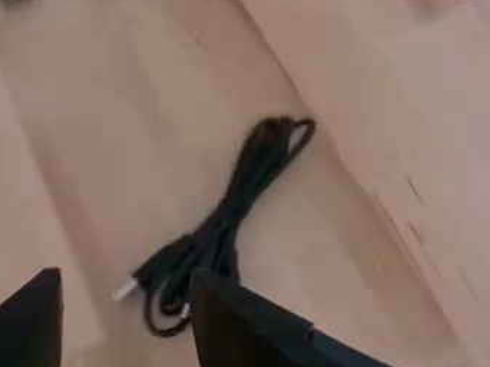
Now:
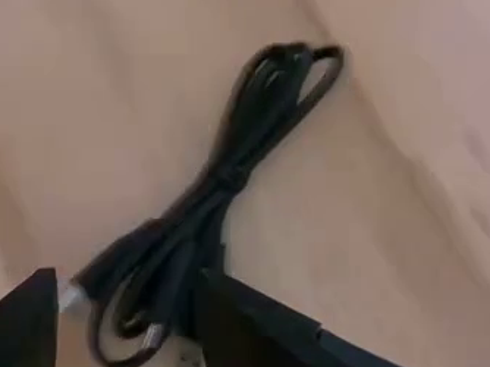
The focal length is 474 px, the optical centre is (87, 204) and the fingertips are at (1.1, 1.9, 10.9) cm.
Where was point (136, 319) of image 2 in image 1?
[175, 303]
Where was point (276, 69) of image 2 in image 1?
[268, 133]
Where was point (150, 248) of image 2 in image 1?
[183, 255]
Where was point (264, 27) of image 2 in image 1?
[261, 101]
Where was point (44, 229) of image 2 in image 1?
[107, 240]
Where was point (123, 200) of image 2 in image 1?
[161, 220]
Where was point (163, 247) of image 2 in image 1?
[192, 254]
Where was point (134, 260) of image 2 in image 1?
[173, 262]
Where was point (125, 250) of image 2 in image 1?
[166, 255]
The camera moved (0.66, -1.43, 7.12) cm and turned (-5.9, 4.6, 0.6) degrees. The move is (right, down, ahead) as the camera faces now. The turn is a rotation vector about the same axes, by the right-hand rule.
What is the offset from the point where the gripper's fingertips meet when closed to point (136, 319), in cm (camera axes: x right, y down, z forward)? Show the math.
Match in image 1: (175, 303)
Lens distortion: small
Corrected for the turn = (175, 303) rotated by (5.9, -4.6, -0.6) degrees = (136, 251)
Parallax in y = 251 - 319 = -68 px
Pixels from centre = 251 - 204 = 47 px
Depth = (focal length * move down - pixels from centre * move ahead) / parallax = (474 * (-1.43) - 47 * 7.12) / (-68) = (-677.82 - 334.64) / (-68) = -1012.46 / (-68) = 14.9 cm
Right of the camera = (x - centre x) * depth / focal length = (136 - 87) * 14.9 / 474 = 1.5 cm
Down from the camera = (y - centre y) * depth / focal length = (319 - 204) * 14.9 / 474 = 3.6 cm
Offset = (right, down, depth) - fingertips = (1.5, 3.6, 14.9) - (1.1, 1.9, 10.9) = (0.4, 1.7, 4.0) cm
Is that point where the fingertips would close? no
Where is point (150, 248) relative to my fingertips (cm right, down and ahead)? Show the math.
Match in image 1: (183, 255)
Lens distortion: small
Corrected for the turn = (183, 255) rotated by (5.9, -4.6, -0.6) degrees = (144, 205)
Parallax in y = 205 - 248 = -43 px
Pixels from centre = 205 - 204 = 1 px
Depth = (focal length * move down - pixels from centre * move ahead) / parallax = (474 * (-1.43) - 1 * 7.12) / (-43) = (-677.82 - 7.12) / (-43) = -684.94 / (-43) = 15.9 cm
Right of the camera = (x - centre x) * depth / focal length = (150 - 87) * 15.9 / 474 = 2.1 cm
Down from the camera = (y - centre y) * depth / focal length = (248 - 204) * 15.9 / 474 = 1.5 cm
Offset = (right, down, depth) - fingertips = (2.1, 1.5, 15.9) - (1.1, 1.9, 10.9) = (1.0, -0.4, 5.0) cm
Is that point where the fingertips would close? no
